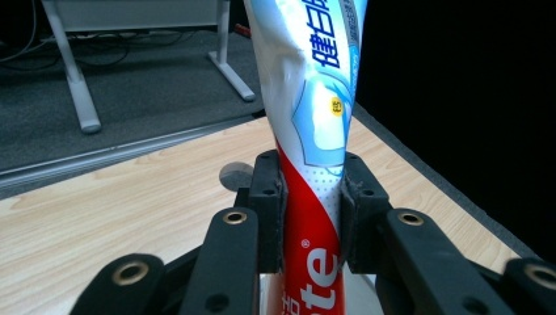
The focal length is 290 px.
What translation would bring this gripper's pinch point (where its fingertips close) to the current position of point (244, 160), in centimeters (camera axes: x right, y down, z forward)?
(-5.5, -0.4, 26.9)

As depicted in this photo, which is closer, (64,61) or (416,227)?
(416,227)

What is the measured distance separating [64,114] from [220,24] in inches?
33.92

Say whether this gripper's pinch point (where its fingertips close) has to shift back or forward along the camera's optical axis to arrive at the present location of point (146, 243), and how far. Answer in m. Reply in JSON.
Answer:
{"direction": "forward", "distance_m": 0.170}

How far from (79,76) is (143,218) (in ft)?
4.373

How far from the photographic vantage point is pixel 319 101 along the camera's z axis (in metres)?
0.085

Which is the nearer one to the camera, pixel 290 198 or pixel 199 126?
pixel 290 198

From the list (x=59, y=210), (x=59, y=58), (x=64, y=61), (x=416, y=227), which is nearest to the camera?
(x=416, y=227)

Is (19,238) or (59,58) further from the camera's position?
(59,58)

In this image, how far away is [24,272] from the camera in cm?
24.6

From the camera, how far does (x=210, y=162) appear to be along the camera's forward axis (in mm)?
369

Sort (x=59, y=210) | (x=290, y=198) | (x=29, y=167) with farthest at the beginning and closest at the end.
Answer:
(x=29, y=167), (x=59, y=210), (x=290, y=198)

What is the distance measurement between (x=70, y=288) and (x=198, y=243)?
0.370ft

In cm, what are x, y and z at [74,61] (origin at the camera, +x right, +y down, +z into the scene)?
(-90.3, -42.9, 124.8)

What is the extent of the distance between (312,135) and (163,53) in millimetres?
1815

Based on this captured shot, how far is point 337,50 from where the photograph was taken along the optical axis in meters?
0.085

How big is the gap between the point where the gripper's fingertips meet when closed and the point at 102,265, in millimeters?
246

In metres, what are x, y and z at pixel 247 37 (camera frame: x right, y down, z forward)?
(-0.221, -0.853, 2.011)

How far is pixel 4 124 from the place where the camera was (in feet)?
3.621

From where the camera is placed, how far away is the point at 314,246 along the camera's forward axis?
0.084m

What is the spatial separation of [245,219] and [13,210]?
330mm

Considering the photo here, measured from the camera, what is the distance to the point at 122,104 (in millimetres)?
1305

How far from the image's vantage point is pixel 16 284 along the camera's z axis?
0.240 m

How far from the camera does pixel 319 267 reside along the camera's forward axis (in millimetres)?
84

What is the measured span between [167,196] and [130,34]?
1.777 metres

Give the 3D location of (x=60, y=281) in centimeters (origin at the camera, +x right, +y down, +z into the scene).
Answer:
(-19.0, 10.8, 24.7)

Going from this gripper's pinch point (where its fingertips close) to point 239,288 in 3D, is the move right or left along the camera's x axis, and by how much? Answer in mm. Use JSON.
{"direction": "left", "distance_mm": 17}
